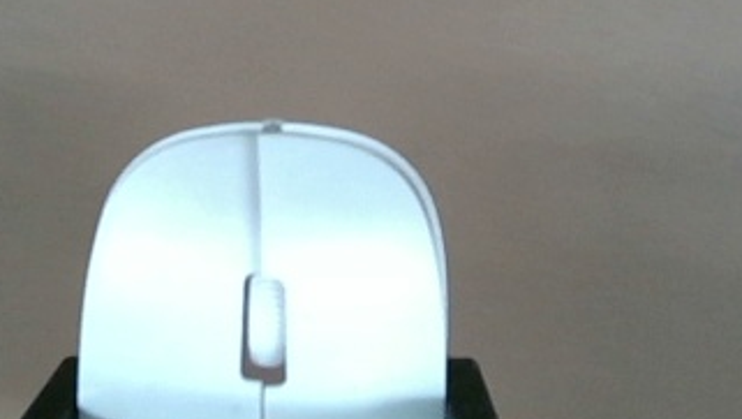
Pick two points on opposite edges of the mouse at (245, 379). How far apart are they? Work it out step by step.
Actual size ≈ 5.4 cm
Opposite edges: (79, 379), (444, 379)
Apparent size = 444 - 79 = 365 px
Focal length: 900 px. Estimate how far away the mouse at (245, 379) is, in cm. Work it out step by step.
Distance from the camera = focal length * actual size / apparent size = 900 * 5.4 / 365 = 13.3 cm
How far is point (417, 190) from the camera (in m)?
0.132
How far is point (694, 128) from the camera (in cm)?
30.6
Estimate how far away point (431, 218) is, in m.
0.133
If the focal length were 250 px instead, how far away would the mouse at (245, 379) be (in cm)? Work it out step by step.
Distance from the camera = focal length * actual size / apparent size = 250 * 5.4 / 365 = 3.7 cm
